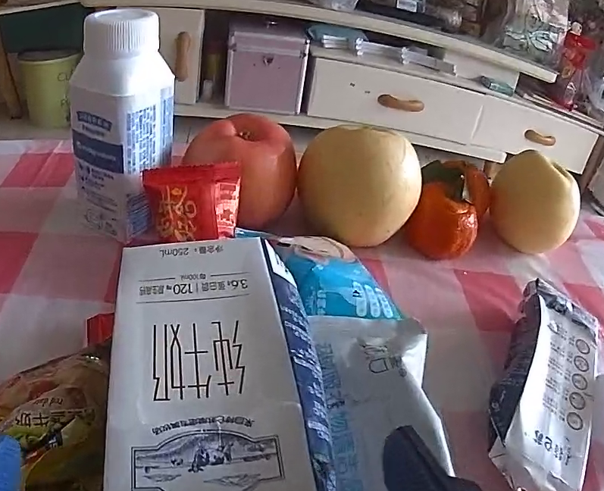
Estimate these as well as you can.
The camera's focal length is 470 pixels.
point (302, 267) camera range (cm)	22.3
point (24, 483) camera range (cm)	11.7
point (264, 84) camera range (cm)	124.8
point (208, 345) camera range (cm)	13.5
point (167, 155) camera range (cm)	26.8
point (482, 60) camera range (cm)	133.4
